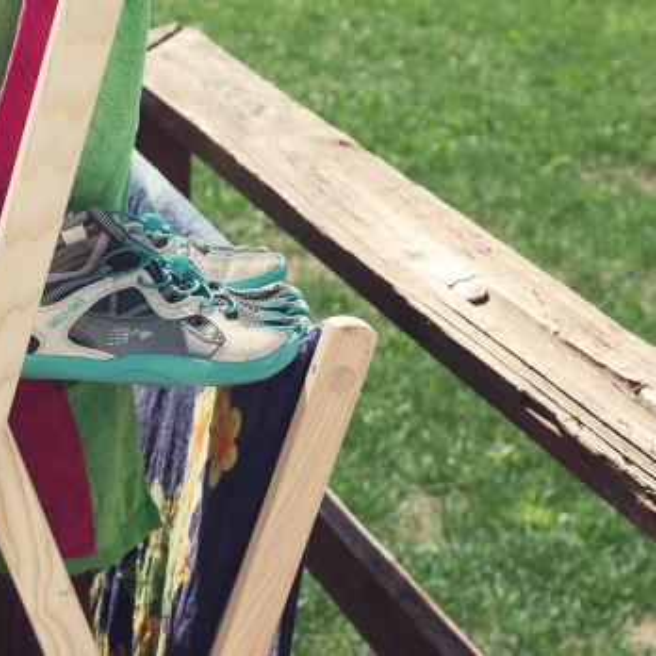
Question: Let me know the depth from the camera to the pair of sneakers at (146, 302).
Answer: approximately 172 cm

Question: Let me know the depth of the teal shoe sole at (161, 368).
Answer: approximately 170 cm

